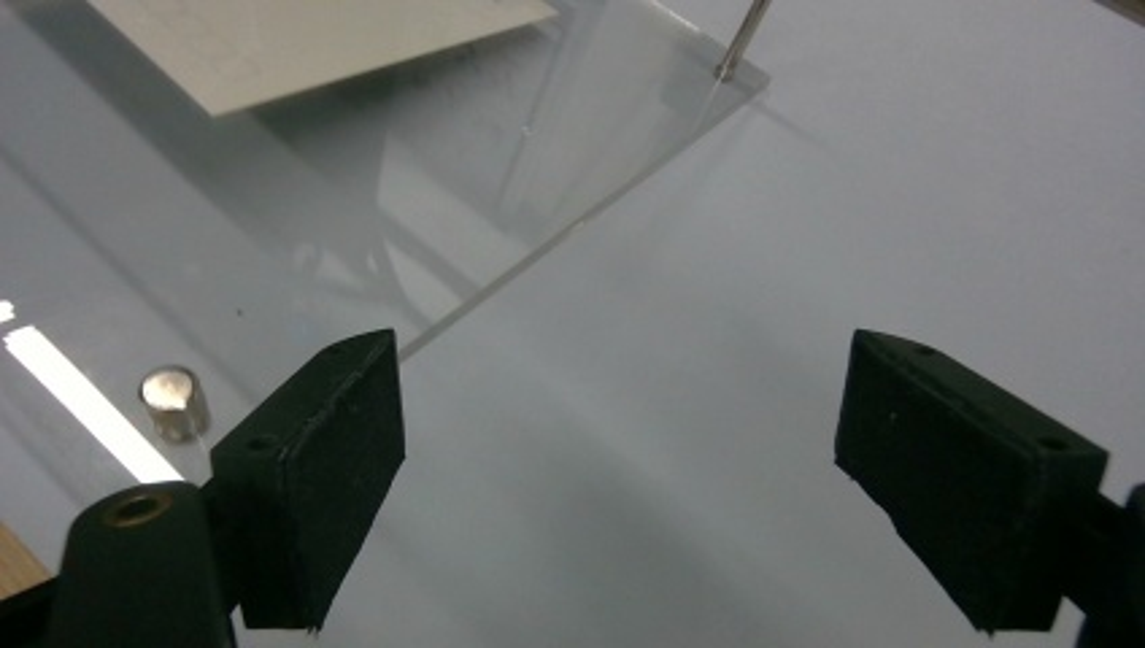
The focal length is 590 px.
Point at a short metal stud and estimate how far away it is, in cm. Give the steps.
Pixel: (174, 400)
Edge pixels: (160, 370), (194, 438)
Size in pixels = √((194 − 160)² + (438 − 370)²) = 76 px
Real size ≈ 1.7 cm
Distance from the camera = focal length × real size ÷ size in pixels = 590 × 1.7 ÷ 76 = 13.2 cm
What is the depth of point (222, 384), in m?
0.136
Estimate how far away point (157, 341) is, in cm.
14.0
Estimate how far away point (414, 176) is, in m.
0.176
